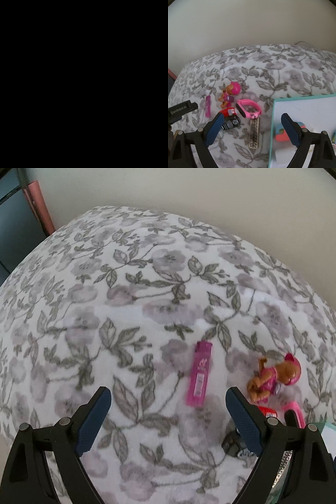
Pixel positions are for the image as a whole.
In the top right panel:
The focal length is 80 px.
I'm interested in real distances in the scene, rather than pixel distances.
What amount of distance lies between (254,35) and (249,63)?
7.32 inches

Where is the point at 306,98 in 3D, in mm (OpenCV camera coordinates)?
(133, 32, 159)

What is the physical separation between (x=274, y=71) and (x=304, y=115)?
16.2 cm

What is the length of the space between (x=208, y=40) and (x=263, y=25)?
1.155ft

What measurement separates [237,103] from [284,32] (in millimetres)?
382

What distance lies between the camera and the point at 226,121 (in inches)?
6.76

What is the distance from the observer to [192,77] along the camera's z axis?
1.296 feet

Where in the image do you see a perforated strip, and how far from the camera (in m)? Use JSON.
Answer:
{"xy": [254, 133], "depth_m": 0.158}

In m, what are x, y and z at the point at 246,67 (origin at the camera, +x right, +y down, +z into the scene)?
(-0.019, -0.062, 0.297)

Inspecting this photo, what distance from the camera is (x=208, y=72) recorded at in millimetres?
361

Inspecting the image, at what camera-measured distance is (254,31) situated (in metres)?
0.342

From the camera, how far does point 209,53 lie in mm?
499

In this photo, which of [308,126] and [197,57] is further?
[197,57]

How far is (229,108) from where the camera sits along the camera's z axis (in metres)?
0.205

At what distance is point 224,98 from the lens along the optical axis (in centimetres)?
22.0

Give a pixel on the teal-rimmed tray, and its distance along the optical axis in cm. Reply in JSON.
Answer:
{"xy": [317, 112], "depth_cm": 14.8}

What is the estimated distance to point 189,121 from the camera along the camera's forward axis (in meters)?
0.230

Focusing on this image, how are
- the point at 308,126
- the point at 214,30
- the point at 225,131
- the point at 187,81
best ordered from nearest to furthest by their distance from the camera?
the point at 308,126 < the point at 225,131 < the point at 214,30 < the point at 187,81

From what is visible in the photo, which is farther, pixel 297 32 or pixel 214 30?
pixel 214 30
